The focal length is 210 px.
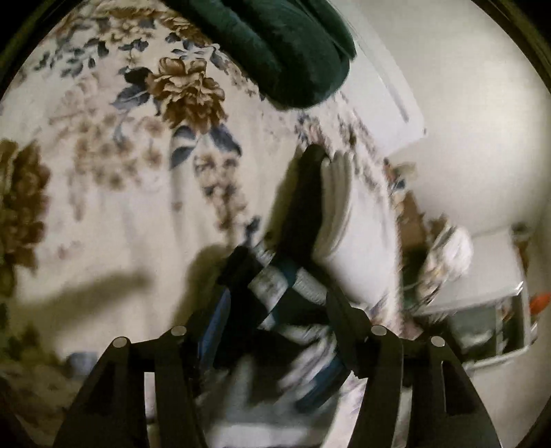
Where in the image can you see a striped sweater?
(276, 303)

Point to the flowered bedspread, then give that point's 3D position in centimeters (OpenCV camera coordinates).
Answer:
[103,172], at (-16.6, -5.8, 14.5)

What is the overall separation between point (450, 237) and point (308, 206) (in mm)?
1903

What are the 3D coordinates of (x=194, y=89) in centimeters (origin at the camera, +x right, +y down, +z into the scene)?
(-12.3, -21.7, 24.4)

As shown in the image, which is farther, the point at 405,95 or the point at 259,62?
the point at 405,95

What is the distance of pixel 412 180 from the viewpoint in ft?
5.590

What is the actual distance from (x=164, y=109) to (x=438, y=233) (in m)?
2.258

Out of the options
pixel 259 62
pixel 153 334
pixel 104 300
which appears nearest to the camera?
pixel 104 300

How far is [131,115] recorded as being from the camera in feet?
0.557

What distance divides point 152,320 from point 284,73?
0.473m

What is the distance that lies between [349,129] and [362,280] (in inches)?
31.53

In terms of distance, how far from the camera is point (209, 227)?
0.233 meters

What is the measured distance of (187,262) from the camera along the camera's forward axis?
0.668 ft

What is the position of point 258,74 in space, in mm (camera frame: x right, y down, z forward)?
(-38, -334, 351)

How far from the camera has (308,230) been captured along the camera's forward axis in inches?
12.38

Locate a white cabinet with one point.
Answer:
[492, 276]

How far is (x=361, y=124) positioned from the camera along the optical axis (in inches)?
48.57

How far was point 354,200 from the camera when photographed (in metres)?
0.305

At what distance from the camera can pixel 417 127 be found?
1.228m

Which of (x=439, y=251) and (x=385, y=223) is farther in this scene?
(x=439, y=251)
